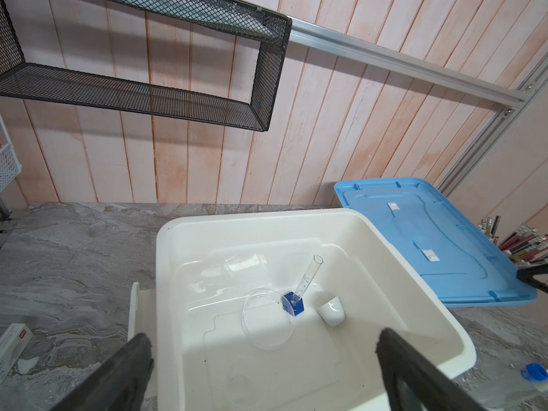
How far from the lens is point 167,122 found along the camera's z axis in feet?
1.467

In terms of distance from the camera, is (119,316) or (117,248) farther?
(117,248)

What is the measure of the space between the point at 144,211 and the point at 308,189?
42.6cm

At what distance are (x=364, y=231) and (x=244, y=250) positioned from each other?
20.2 centimetres

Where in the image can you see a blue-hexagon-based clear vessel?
(295, 305)

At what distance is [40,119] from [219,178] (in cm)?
32.7

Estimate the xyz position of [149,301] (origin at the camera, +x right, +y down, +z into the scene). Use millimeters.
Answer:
(-128, 92, 227)

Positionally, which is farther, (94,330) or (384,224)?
(384,224)

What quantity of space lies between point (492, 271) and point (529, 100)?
1.726 ft

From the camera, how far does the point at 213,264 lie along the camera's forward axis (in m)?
0.343

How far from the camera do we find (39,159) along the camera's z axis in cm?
40.9

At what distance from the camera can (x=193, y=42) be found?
0.390 m

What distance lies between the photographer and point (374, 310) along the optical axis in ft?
1.203

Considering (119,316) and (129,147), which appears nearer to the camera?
(119,316)

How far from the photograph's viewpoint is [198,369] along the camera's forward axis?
317 millimetres

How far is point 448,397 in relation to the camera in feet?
0.202

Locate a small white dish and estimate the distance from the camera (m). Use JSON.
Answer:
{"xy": [331, 310], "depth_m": 0.410}

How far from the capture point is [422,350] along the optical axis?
0.973 ft

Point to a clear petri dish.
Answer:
[267,321]

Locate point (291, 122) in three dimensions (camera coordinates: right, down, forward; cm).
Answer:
(3.8, -17.5, 53.1)
